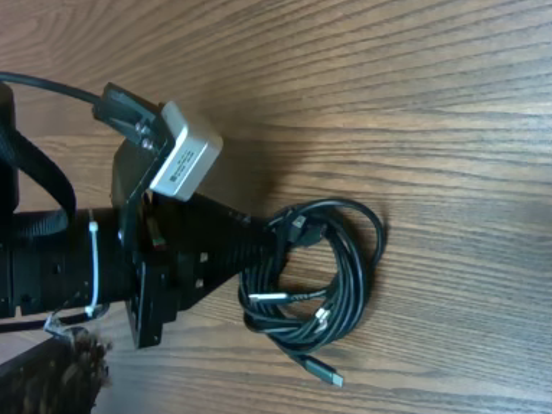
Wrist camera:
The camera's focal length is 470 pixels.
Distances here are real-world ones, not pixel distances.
Question: How far is the spot at pixel column 499, row 377 located from the spot at pixel column 143, row 116? Round it.
Answer: ~0.25 meters.

Question: How far is the spot at pixel column 257, row 310 located from the spot at pixel column 19, row 33? Round it.
Answer: ~0.42 meters.

Question: How far is the spot at pixel column 290, row 198 located from the spot at pixel column 322, row 55? Round it.
Answer: ~0.10 meters.

Question: Which object has the greater depth, the spot at pixel column 499, row 377 or the spot at pixel column 322, row 55?
Answer: The spot at pixel column 322, row 55.

